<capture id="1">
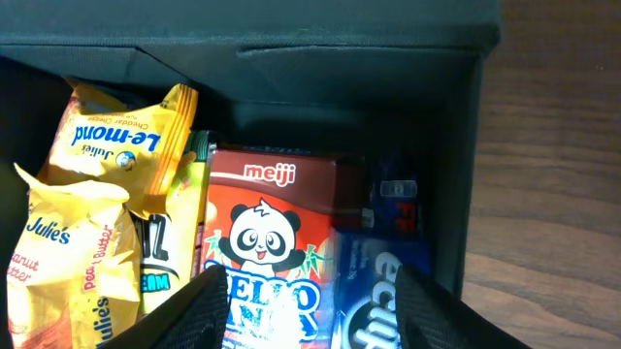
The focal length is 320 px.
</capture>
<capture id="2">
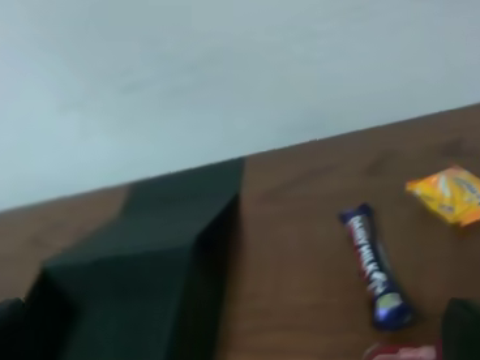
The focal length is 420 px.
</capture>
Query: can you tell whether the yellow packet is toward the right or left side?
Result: right
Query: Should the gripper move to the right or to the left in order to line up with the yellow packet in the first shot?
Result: left
